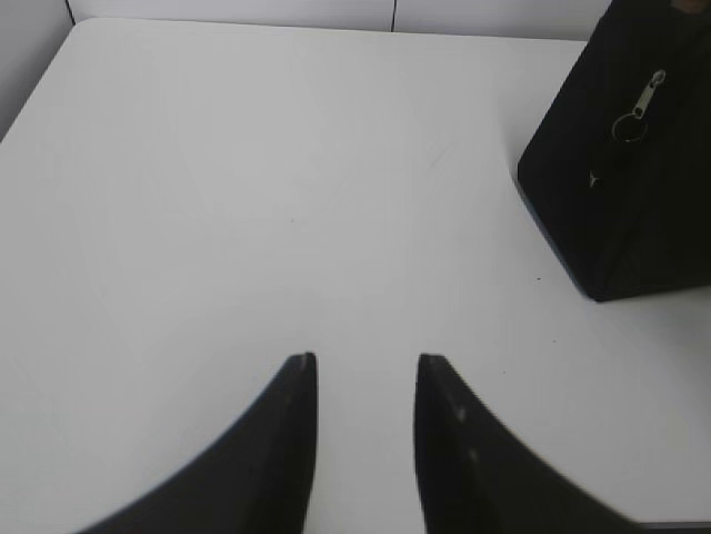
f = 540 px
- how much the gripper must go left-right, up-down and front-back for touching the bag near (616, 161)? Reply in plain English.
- 16.5 cm to the right, 0.1 cm up and 25.9 cm forward in the gripper frame.
